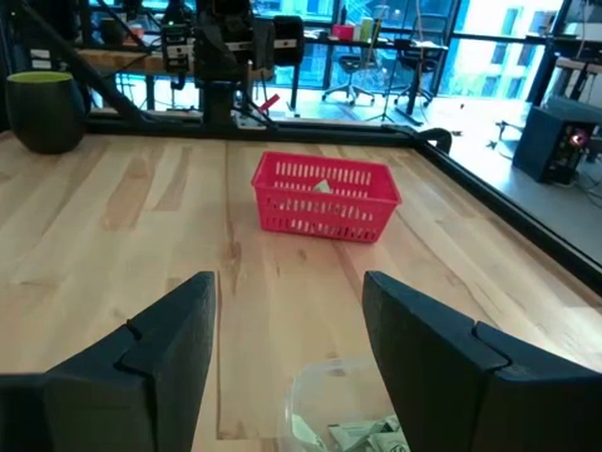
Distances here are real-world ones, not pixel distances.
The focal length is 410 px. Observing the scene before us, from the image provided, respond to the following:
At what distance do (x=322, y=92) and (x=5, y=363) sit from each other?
4484 mm

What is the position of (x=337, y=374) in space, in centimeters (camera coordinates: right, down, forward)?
(2.5, 10.1, 28.2)

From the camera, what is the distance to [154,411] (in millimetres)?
60

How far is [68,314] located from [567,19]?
4722mm

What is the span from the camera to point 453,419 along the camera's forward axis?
70 mm

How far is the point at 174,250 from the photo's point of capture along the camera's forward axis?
0.390 meters

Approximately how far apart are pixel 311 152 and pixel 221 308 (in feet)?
1.427

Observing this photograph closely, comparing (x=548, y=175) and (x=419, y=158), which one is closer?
(x=419, y=158)

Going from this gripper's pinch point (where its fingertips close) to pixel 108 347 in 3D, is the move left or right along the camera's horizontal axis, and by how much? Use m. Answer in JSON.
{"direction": "left", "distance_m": 0.031}

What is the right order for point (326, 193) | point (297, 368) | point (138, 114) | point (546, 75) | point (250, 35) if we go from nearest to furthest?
point (297, 368)
point (326, 193)
point (250, 35)
point (138, 114)
point (546, 75)

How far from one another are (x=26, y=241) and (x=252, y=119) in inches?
18.40

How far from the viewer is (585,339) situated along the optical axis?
13.80 inches

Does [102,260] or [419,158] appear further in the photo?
[419,158]

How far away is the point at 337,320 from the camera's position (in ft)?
1.086

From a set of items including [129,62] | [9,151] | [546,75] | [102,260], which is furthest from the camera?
[546,75]

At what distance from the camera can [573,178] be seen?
11.044ft

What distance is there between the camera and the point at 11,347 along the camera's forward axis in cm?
25.9

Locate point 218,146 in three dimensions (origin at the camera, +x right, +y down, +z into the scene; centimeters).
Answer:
(-14.1, -13.6, 68.6)

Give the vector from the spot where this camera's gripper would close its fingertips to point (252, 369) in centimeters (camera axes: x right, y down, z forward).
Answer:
(-3.2, 7.9, 16.5)

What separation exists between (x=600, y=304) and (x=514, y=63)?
15.529 ft

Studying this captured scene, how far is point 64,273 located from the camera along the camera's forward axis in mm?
336

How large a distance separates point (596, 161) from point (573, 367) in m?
4.359

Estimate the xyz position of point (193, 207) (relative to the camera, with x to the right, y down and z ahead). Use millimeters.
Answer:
(-127, -22, 474)

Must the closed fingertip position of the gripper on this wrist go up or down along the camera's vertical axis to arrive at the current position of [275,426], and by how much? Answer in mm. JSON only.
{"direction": "down", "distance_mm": 100}

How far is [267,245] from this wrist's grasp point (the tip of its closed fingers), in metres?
0.311

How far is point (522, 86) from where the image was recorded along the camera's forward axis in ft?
14.635

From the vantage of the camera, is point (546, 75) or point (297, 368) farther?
point (546, 75)
